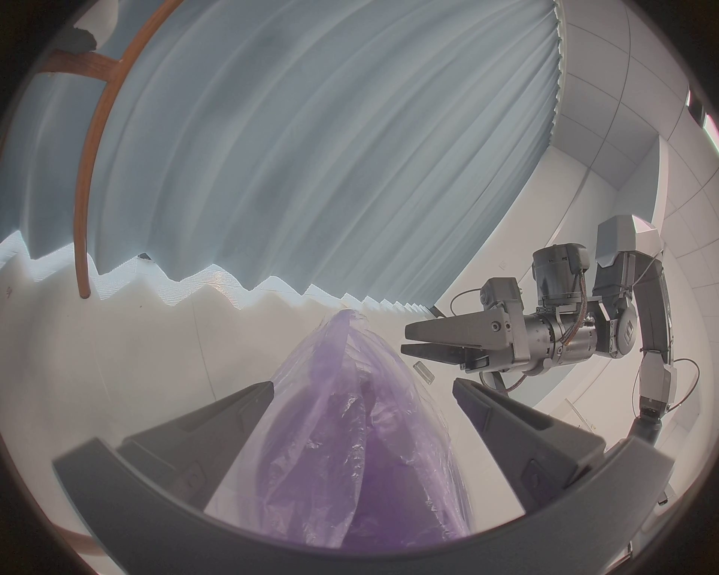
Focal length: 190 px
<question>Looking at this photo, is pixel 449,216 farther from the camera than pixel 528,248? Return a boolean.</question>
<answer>false</answer>
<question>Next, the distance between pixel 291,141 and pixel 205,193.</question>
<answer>225 millimetres</answer>
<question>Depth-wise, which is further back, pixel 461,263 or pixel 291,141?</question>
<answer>pixel 461,263</answer>
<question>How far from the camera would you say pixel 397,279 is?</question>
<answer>1160 millimetres</answer>
